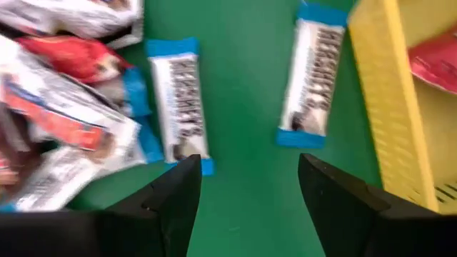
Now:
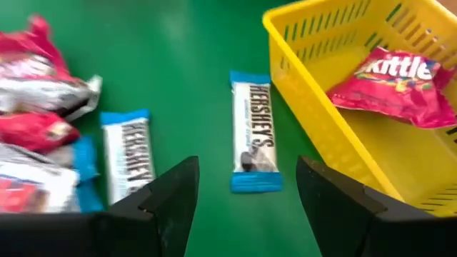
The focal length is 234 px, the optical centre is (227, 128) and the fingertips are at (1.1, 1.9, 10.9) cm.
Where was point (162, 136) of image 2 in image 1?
[212, 73]
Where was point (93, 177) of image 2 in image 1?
[146, 114]
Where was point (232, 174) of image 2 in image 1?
[278, 129]
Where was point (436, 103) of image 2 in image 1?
out of view
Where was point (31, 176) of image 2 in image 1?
[97, 120]
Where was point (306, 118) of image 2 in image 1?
[372, 87]
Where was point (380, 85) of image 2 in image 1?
out of view
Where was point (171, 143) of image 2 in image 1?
[220, 85]
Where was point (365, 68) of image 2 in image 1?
out of view
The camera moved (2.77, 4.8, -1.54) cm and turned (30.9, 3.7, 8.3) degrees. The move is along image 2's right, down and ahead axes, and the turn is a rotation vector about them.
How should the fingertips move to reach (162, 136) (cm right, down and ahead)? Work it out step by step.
Match in image 1: (212, 73)
Lens distortion: small
Corrected for the turn = (212, 73) rotated by (-30.9, -3.7, -8.3) degrees = (197, 206)
Parallax in y = 206 - 136 = 70 px
Pixels from centre = 206 - 128 = 78 px
Depth = (focal length × move down - pixels from centre × move ahead) / parallax = (234 × 4.8 - 78 × (-1.54)) / 70 = (1123.2 - (-120.12)) / 70 = 1243.32 / 70 = 17.8 cm
Right of the camera = (x - centre x) × depth / focal length = (162 - 227) × 17.8 / 234 = -4.9 cm
Down from the camera = (y - centre y) × depth / focal length = (136 - 128) × 17.8 / 234 = 0.6 cm
Offset = (right, down, depth) - fingertips = (-4.9, 0.6, 17.8) - (1.1, 1.9, 10.9) = (-6.0, -1.3, 6.9) cm
Between the fingers? no
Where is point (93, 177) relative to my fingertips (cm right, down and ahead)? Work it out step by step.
Match in image 1: (146, 114)
Lens distortion: small
Corrected for the turn = (146, 114) rotated by (-30.9, -3.7, -8.3) degrees = (124, 267)
Parallax in y = 267 - 177 = 90 px
Pixels from centre = 267 - 128 = 139 px
Depth = (focal length × move down - pixels from centre × move ahead) / parallax = (234 × 4.8 - 139 × (-1.54)) / 90 = (1123.2 - (-214.06)) / 90 = 1337.26 / 90 = 14.9 cm
Right of the camera ≈ -8.7 cm
Down from the camera ≈ 3.2 cm
Offset = (right, down, depth) - fingertips = (-8.7, 3.2, 14.9) - (1.1, 1.9, 10.9) = (-9.8, 1.3, 4.0) cm
Between the fingers? no
